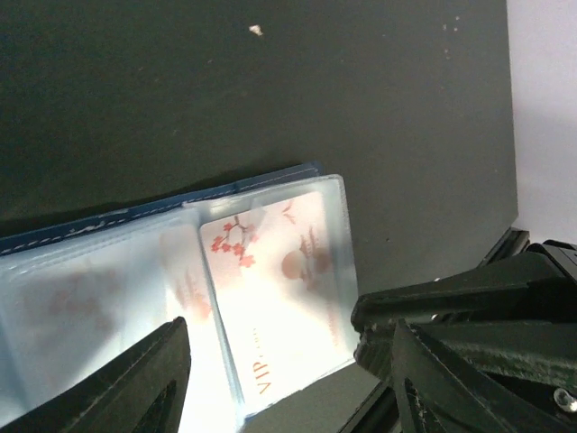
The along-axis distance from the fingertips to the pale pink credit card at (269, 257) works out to 5.0 cm.
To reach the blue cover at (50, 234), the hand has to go left.
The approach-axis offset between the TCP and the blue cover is 1.7 cm.
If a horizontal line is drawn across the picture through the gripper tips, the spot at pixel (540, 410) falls below it.
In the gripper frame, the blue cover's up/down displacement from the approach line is 2.3 cm up.
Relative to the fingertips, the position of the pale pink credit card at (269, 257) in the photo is higher.
